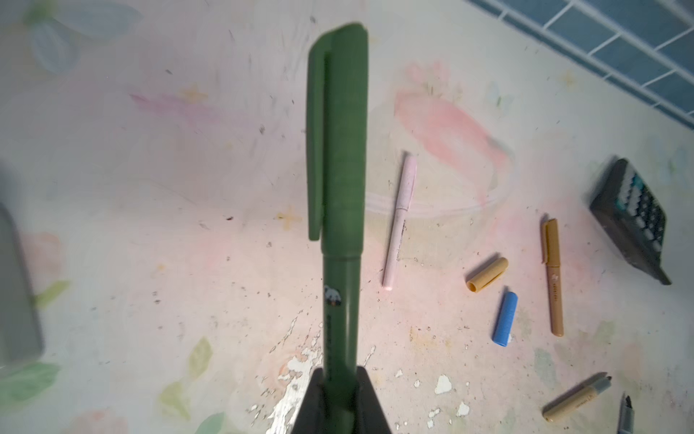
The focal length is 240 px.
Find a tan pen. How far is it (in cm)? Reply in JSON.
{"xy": [550, 226], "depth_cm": 31.2}
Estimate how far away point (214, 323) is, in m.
0.210
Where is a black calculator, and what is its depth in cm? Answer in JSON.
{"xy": [625, 207], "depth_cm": 33.1}
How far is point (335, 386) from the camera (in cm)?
7.6
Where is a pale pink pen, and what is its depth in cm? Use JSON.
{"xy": [406, 190], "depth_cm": 26.6}
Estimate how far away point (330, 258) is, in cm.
7.0
